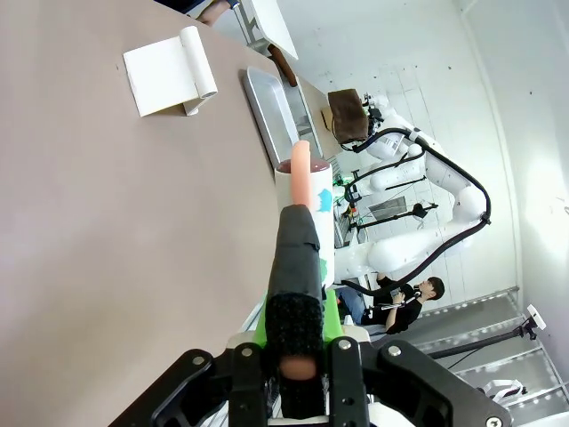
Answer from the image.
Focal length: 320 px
between the point at (287, 11) and the white roll at (198, 62) which is further from camera
[A] the point at (287, 11)
[B] the white roll at (198, 62)
-> [A] the point at (287, 11)
Estimate depth: the table at (107, 222).
[A] 0.3 m
[B] 0.2 m
-> [A] 0.3 m
What is the distance between the camera and the point at (104, 181)?
[A] 0.2 m
[B] 0.3 m
-> [B] 0.3 m
Along the viewing direction, how far away is the point at (476, 318)?
[A] 3.6 m
[B] 6.4 m
-> [A] 3.6 m
